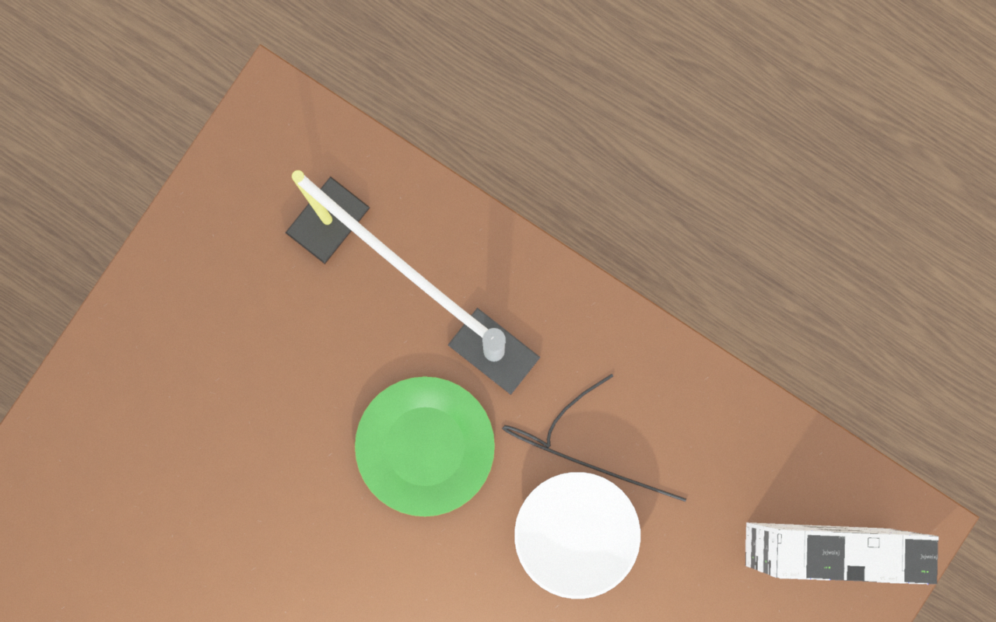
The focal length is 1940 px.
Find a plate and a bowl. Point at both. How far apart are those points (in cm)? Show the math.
Plate: at (424, 446), depth ≈ 259.8 cm
Bowl: at (577, 535), depth ≈ 258.8 cm
Gap in the image plane ≈ 23.6 cm
Depth gap = 259.8 - 258.8 = 1.0 cm
Total distance = √(gap in the image plane² + depth gap²) = √(23.6² + 1.0²) = 23.6 cm
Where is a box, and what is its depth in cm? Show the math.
Location: (842, 553)
Opposite edges: (840, 580), (843, 526)
Apparent size = √((843 - 840)² + (580 - 526)²) = 54 px
Real size ≈ 6.3 cm
Depth = focal length · real size / apparent size = 1940 · 6.3 / 54 = 226.3 cm
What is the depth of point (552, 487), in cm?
257.2
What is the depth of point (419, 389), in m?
2.60
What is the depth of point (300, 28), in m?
3.57
